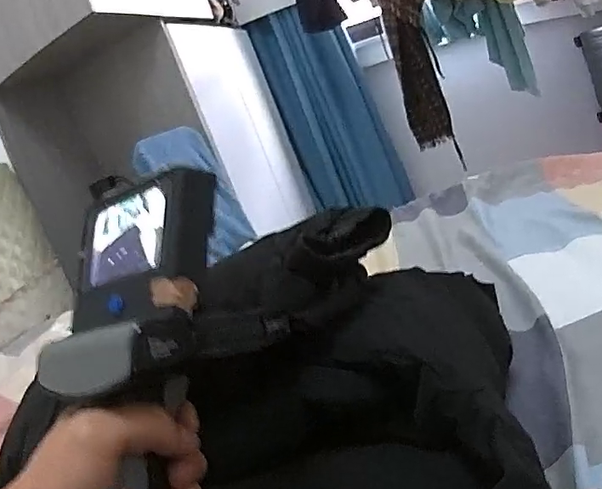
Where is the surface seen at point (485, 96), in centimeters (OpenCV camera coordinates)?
(77.9, -67.3, 213.3)

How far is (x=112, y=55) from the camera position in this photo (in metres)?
1.553

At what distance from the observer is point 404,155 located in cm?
229.0

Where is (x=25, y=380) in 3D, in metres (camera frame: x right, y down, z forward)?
(-0.487, 0.214, 0.804)

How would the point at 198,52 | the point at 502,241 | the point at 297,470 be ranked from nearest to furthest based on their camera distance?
the point at 297,470, the point at 502,241, the point at 198,52

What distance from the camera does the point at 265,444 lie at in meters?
0.327

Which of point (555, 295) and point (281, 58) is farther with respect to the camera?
point (281, 58)

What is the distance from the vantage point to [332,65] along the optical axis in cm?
214.4

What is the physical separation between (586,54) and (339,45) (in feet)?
3.418

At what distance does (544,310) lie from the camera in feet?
1.443

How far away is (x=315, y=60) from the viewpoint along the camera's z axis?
2153 mm

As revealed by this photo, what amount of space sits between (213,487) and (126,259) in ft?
0.635

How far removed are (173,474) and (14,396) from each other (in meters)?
0.715

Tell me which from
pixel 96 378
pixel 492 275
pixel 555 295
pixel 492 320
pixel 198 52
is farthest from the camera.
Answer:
pixel 198 52

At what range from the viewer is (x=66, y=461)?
0.179m

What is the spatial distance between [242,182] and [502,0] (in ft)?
3.173

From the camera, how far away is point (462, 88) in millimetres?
2140

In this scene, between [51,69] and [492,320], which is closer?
[492,320]

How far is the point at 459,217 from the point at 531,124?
1619 millimetres

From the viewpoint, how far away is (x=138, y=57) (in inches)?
60.64

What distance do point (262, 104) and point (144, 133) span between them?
0.596 meters

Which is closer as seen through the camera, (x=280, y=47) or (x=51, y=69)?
(x=51, y=69)

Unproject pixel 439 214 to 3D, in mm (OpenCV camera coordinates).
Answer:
(224, -53, 838)
